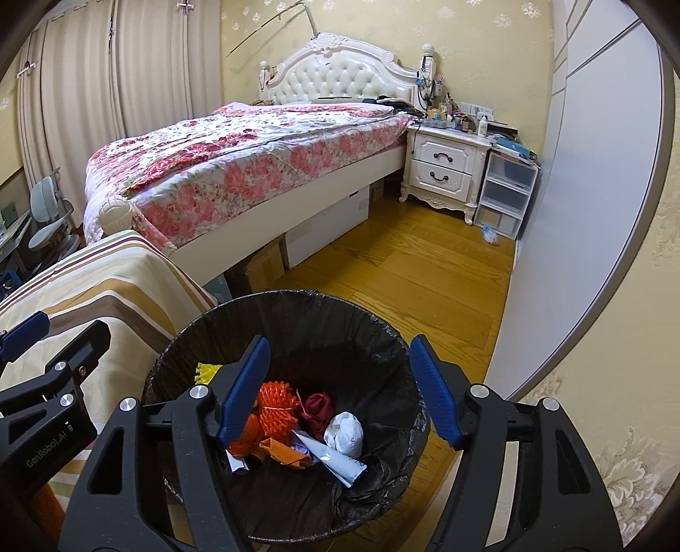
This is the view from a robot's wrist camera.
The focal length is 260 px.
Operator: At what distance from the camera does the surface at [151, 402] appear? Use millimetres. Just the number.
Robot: 178
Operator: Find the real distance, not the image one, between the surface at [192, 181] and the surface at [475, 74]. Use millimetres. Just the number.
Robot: 1906
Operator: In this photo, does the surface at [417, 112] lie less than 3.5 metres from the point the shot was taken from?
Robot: yes
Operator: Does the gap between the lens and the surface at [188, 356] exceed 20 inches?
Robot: no
